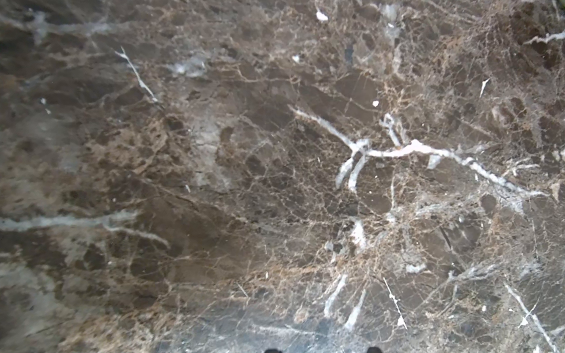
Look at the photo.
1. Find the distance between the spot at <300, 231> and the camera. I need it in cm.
16.0 cm.
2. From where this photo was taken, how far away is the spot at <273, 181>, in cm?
15.9 cm.
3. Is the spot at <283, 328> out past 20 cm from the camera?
No.
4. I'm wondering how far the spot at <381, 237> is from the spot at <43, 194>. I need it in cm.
16.3 cm.
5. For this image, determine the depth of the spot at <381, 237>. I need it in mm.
173 mm.
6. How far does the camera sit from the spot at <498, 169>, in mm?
208 mm.
